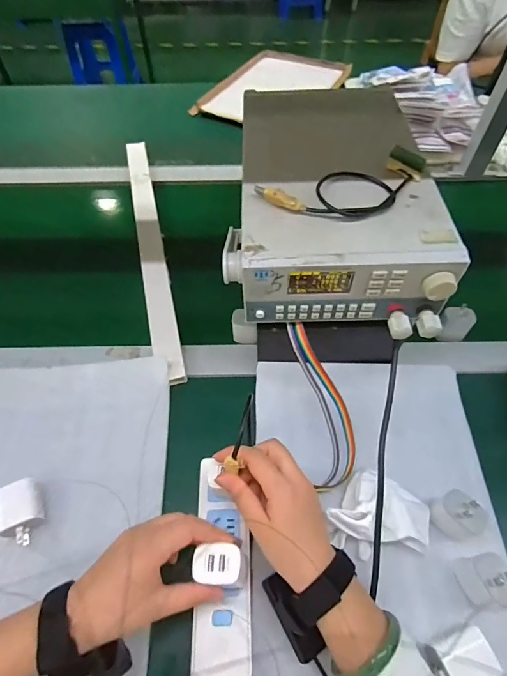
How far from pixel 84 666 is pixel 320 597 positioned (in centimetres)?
19.1

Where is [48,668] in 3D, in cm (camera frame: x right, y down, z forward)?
(-14.9, 23.9, 27.6)

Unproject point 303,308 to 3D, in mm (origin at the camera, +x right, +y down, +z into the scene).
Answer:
(54, -32, 410)

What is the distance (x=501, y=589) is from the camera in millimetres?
339

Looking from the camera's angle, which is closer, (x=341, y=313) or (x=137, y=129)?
(x=341, y=313)

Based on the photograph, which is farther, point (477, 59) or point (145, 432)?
point (477, 59)

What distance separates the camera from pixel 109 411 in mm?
485

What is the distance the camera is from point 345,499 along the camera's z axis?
421mm

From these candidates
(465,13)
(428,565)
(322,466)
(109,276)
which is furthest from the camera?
(465,13)

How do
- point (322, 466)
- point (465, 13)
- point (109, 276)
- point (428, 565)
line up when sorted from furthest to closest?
1. point (465, 13)
2. point (109, 276)
3. point (322, 466)
4. point (428, 565)

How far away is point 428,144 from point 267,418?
682 millimetres

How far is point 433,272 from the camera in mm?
364

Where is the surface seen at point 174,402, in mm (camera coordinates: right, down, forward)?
(-102, 82, 487)

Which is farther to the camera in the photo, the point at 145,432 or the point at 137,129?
the point at 137,129

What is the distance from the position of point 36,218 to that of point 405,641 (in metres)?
1.139

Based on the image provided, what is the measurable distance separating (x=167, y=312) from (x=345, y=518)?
354 mm

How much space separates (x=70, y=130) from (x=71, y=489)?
1089 mm

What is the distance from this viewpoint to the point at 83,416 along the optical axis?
0.482 metres

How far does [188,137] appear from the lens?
1.252 metres

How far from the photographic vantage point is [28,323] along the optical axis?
671 mm

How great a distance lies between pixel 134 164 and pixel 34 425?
53.9 cm

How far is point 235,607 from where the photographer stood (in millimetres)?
354

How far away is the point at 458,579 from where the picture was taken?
1.261 feet
